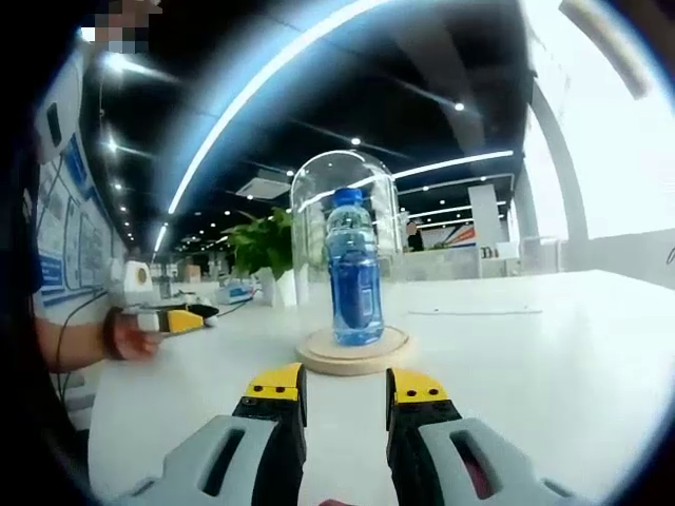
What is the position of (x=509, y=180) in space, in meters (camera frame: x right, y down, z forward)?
(3.899, -1.894, 4.032)

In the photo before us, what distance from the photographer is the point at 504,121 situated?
7.456ft

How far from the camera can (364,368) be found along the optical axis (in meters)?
0.224

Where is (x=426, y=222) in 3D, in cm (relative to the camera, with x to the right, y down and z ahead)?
(189.2, -87.6, 499.1)

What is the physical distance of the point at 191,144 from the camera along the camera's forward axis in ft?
7.633

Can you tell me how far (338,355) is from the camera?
0.245m

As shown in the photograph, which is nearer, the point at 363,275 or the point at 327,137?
the point at 363,275

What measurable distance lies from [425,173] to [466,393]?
4651 mm

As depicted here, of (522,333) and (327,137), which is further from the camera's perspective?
(327,137)

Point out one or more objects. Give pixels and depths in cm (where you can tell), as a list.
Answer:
- white table (548, 358)
- clear glass cover (346, 181)
- Mizone bottle (353, 267): 27.2 cm
- green plant (264, 245): 61.1 cm

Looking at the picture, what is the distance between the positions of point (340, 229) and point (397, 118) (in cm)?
308.4

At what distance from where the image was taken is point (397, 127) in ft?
9.085

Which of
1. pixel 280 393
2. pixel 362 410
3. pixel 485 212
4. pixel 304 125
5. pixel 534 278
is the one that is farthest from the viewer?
pixel 485 212

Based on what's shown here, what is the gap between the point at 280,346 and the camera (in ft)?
1.073

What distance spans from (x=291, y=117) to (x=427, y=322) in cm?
297.1

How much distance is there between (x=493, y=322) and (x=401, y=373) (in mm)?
331

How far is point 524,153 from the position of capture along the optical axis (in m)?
2.789

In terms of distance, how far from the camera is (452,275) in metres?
1.042
